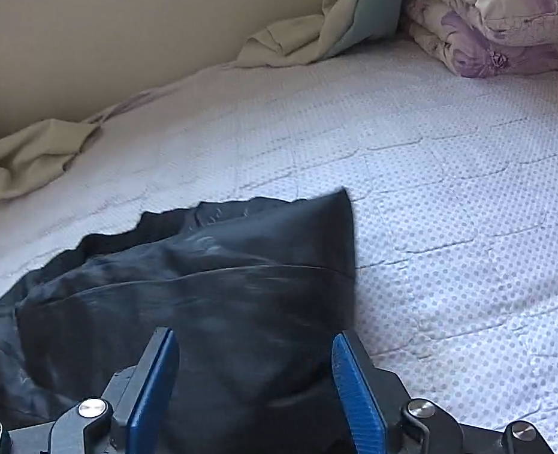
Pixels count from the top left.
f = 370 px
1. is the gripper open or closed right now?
The gripper is open.
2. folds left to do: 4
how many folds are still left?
There are 4 folds left.
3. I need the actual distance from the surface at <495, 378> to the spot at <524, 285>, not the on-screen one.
7.8 cm
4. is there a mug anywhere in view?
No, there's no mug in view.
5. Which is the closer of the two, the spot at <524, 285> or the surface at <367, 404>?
The surface at <367, 404>
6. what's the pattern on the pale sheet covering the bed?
small dots
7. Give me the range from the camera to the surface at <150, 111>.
73.5 cm
